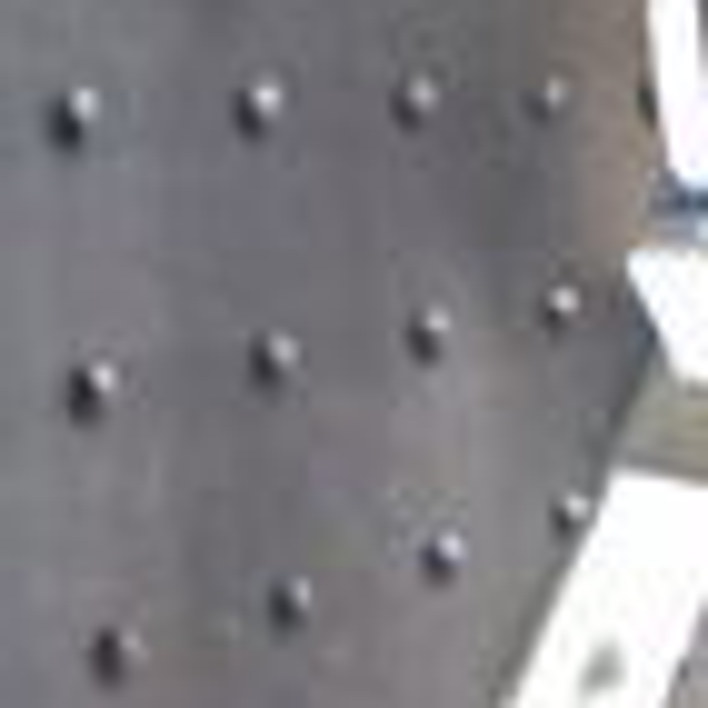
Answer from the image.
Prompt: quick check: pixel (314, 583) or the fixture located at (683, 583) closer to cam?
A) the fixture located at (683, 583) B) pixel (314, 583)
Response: B

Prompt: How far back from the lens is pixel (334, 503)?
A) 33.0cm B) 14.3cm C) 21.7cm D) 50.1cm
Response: B

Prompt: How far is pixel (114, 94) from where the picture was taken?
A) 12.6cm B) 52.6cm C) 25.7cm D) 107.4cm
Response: A

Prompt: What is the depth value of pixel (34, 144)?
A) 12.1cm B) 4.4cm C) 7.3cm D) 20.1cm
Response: A

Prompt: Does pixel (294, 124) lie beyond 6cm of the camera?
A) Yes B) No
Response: A

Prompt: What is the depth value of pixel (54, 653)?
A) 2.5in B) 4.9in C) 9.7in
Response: B

